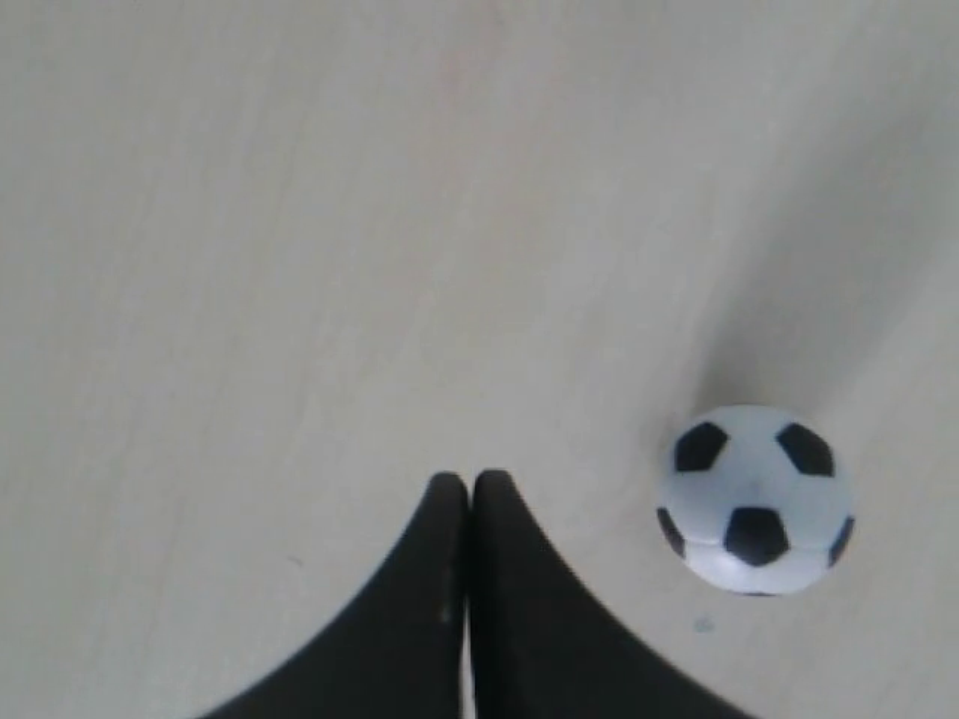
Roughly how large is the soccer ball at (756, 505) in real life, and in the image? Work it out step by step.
Actual size ~ 3.2 cm
Opposite edges: (736, 593), (779, 411)
Size in the image = sqrt((779 - 736)**2 + (593 - 411)**2) = 187 px
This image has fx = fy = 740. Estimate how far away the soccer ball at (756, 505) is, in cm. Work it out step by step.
Distance = focal length * actual size / size in the image = 740 * 3.2 / 187 = 12.7 cm
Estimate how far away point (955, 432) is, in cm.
15.4
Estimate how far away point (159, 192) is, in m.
0.14
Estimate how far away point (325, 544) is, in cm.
16.3
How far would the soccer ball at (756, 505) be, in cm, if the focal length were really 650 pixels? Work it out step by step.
Distance = focal length * actual size / size in the image = 650 * 3.2 / 187 = 11.1 cm
